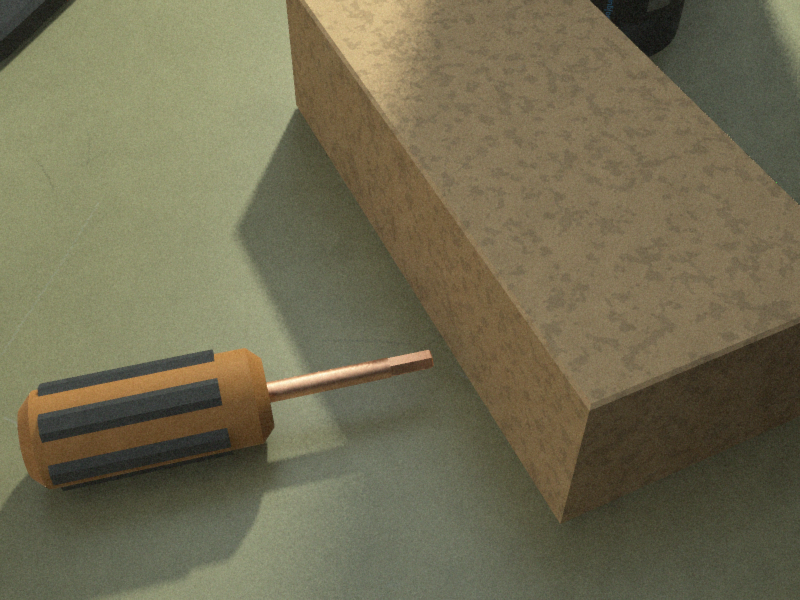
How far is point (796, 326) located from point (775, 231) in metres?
0.024

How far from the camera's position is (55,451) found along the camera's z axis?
0.210 meters

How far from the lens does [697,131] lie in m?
0.234

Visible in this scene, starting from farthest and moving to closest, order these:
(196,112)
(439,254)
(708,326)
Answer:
(196,112) > (439,254) > (708,326)

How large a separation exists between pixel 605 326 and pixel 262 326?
0.309 ft

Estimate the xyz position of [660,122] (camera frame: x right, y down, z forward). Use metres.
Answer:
(0.060, -0.041, 0.236)

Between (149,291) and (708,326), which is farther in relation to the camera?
(149,291)

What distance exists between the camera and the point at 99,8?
34.2 centimetres

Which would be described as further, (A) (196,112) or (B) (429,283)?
(A) (196,112)

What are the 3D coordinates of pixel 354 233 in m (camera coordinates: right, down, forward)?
(-0.012, -0.018, 0.275)

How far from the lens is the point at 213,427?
0.216m

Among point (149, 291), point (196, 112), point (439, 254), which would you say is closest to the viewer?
point (439, 254)

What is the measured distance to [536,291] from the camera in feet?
0.665

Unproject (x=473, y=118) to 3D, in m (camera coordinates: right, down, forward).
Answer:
(0.017, -0.042, 0.237)

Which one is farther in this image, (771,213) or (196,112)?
(196,112)

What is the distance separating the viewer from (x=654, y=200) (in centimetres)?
21.9

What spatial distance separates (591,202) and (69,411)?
0.389 ft

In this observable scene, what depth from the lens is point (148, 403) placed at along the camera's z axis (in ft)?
0.697

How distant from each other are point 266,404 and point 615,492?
78 mm

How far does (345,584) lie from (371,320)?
0.070 m

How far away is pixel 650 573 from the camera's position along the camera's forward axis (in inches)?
8.37

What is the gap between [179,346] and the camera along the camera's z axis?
0.251 meters

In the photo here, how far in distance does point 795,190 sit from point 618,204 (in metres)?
0.094
